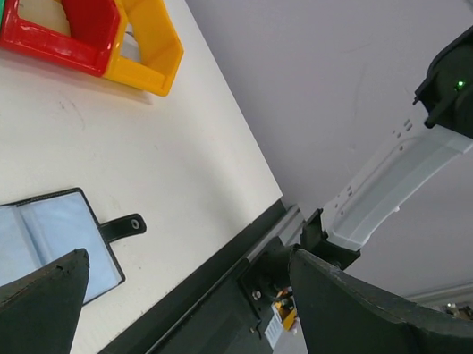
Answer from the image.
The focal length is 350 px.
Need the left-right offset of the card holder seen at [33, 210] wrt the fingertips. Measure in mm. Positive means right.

-130

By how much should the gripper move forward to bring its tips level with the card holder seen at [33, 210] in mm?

106

